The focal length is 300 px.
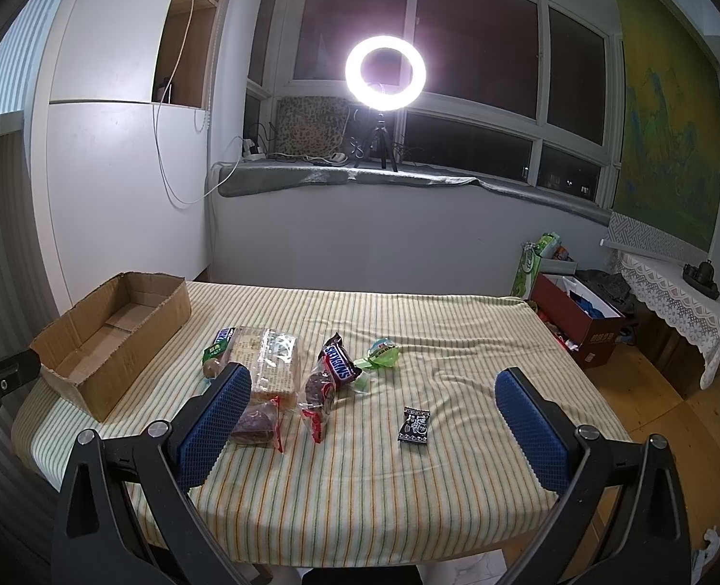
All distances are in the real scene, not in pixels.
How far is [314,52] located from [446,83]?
0.75 metres

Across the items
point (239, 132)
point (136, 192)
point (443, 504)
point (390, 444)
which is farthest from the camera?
point (239, 132)

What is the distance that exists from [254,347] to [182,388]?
0.11m

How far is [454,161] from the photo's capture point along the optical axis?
149.4cm

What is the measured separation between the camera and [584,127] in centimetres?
131.5

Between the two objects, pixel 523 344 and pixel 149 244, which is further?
pixel 149 244

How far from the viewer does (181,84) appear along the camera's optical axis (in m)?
0.63

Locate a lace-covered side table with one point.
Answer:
[681, 292]

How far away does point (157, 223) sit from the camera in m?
0.58

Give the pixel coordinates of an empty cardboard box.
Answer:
[108,335]

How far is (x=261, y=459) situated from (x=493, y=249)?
950 millimetres

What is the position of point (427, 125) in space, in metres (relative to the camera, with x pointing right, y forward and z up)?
(0.363, 1.399, 0.909)

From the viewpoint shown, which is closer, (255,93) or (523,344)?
(523,344)

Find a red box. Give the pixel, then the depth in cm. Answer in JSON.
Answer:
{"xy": [578, 316], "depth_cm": 65.9}

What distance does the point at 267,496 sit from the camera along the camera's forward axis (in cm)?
19.7

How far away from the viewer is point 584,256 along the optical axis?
94.2 cm

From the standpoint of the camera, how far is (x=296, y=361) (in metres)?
0.33

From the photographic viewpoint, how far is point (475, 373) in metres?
0.36

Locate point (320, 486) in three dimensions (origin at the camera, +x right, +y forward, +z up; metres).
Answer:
(-0.035, 0.213, -0.167)

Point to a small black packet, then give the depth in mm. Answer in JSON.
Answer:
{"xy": [415, 426], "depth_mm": 272}

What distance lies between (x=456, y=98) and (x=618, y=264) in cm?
119.4

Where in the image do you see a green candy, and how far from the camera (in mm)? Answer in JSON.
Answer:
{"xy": [384, 354], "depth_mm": 364}

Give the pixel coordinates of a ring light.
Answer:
(385,73)
